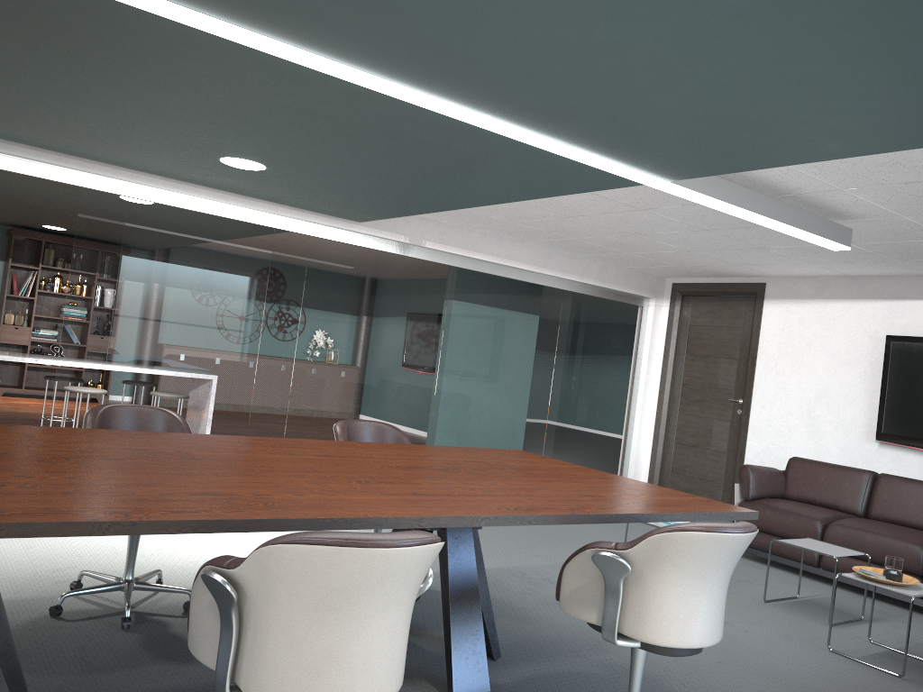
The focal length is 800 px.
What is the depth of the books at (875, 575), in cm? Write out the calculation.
Edges: (857, 569), (888, 580)
Actual span ≈ 15.3 cm
Span in the image = sqrt((888 - 857)^2 + (580 - 569)^2) = 33 px
Distance from the camera = focal length * actual span / span in the image = 800 * 15.3 / 33 = 370.9 cm
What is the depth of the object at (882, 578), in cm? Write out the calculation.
Edges: (852, 567), (918, 584)
Actual span ≈ 31.2 cm
Span in the image = sqrt((918 - 852)^2 + (584 - 567)^2) = 68 px
Distance from the camera = focal length * actual span / span in the image = 800 * 31.2 / 68 = 367.1 cm
